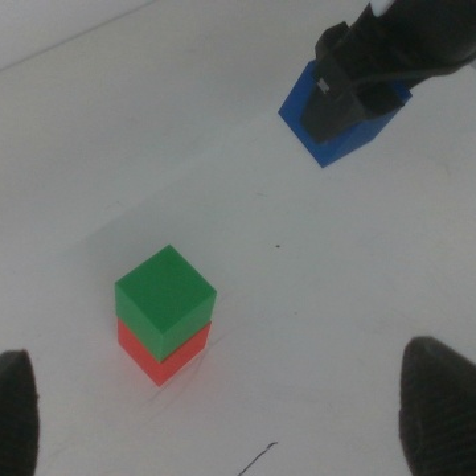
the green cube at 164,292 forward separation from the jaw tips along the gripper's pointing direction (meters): 0.259
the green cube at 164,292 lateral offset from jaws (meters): left by 0.030
